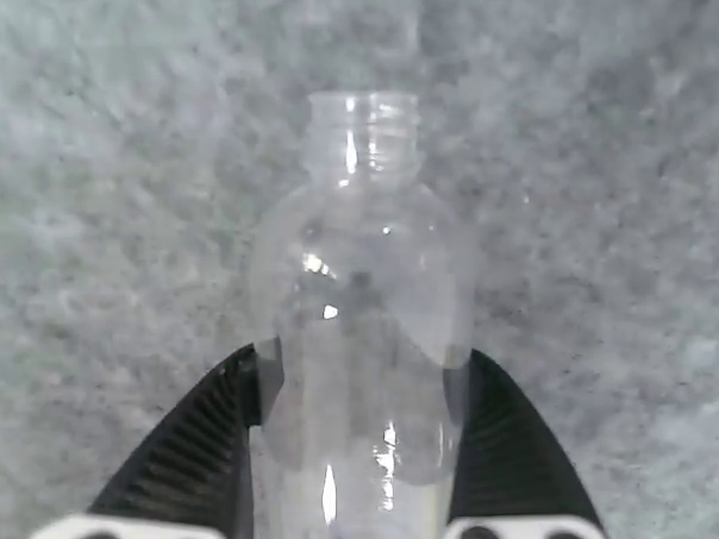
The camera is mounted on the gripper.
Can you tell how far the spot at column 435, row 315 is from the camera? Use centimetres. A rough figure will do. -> The depth is 12 cm.
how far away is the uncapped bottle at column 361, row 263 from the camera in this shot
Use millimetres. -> Approximately 115 mm.
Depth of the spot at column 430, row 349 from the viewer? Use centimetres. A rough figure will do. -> Roughly 12 cm.
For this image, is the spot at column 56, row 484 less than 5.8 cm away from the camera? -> No.
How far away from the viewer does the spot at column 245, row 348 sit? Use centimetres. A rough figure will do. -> The spot at column 245, row 348 sits about 12 cm away.
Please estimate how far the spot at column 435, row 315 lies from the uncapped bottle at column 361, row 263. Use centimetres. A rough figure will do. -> They're about 2 cm apart.
